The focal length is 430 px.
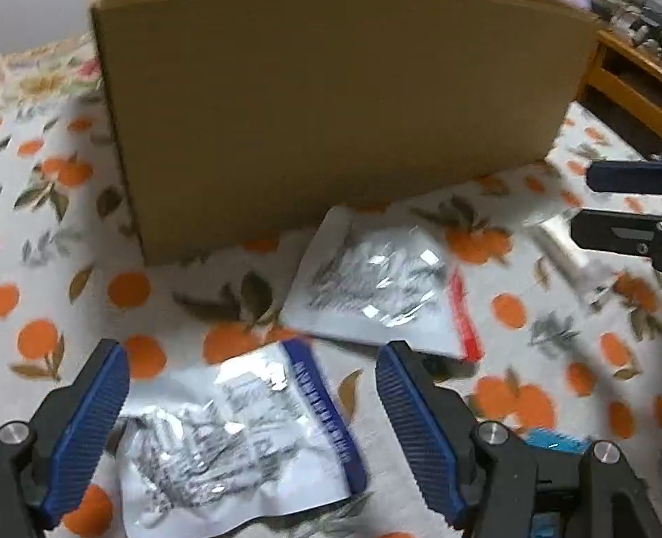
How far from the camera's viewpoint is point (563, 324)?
199mm

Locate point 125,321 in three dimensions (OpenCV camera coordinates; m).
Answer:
(-0.085, 0.023, 0.164)

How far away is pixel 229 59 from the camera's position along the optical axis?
4.86 inches

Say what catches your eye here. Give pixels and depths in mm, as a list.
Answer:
- cardboard box [328,108]: 161 mm
- red-edged foil pouch [380,288]: 175 mm
- blue-edged foil snack pouch [238,444]: 126 mm

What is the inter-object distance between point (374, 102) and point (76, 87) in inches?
37.21

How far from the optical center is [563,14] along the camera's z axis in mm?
183

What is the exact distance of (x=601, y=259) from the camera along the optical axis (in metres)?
0.24

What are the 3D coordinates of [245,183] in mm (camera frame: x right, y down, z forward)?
(-35, -35, 171)

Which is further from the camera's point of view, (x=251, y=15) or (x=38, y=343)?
(x=38, y=343)

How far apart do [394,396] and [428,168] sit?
0.513 feet

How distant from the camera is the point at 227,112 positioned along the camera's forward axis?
0.459 feet

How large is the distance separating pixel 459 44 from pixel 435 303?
0.11 metres

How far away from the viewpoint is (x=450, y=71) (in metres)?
0.18

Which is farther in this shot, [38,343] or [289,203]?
[289,203]

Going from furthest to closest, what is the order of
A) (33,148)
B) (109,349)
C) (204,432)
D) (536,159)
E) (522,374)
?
1. (536,159)
2. (33,148)
3. (522,374)
4. (204,432)
5. (109,349)

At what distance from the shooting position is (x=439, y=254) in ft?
0.65

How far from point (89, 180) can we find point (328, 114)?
15.0 cm

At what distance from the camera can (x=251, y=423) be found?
13.2cm
